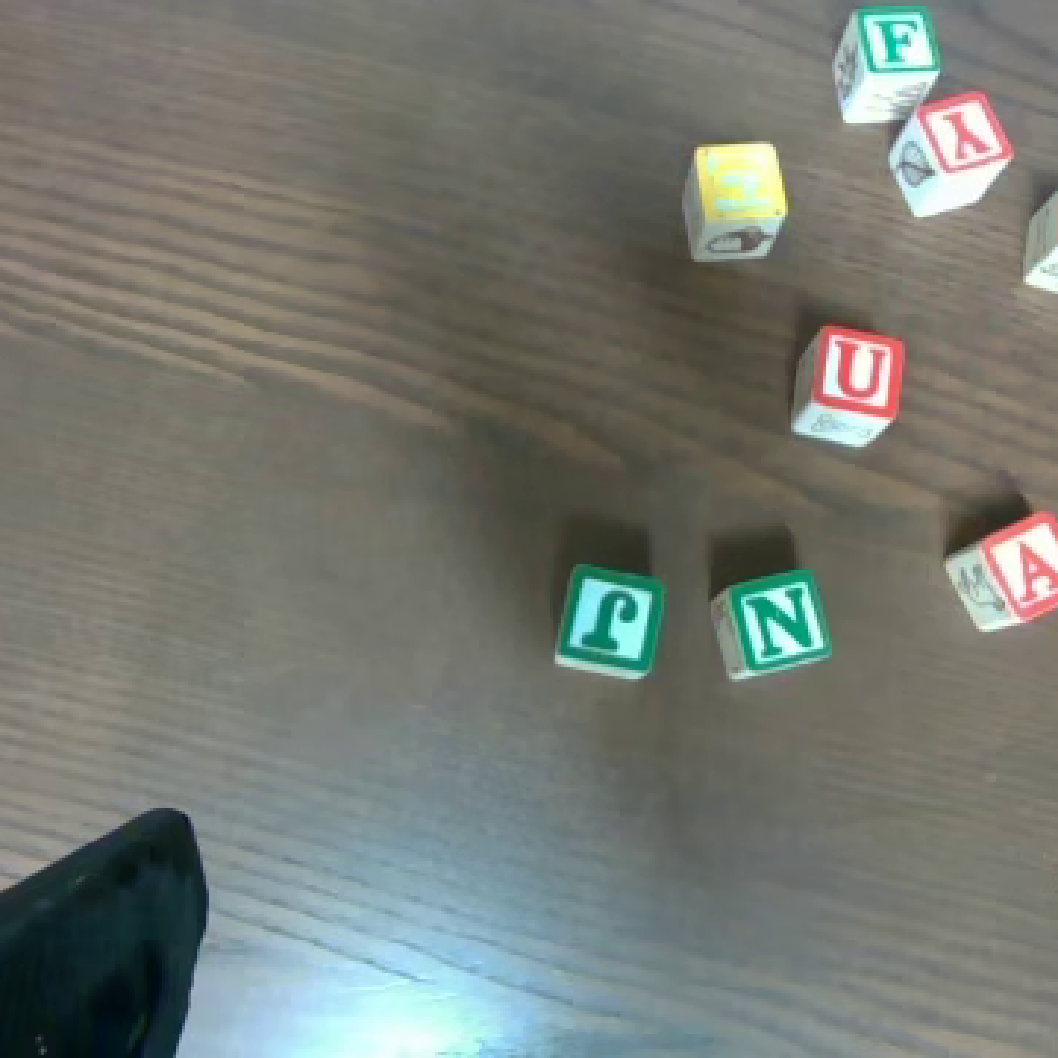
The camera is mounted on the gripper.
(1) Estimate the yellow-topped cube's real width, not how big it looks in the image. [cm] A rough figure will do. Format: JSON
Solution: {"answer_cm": 4}
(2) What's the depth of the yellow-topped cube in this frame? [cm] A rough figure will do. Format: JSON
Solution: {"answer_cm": 35}
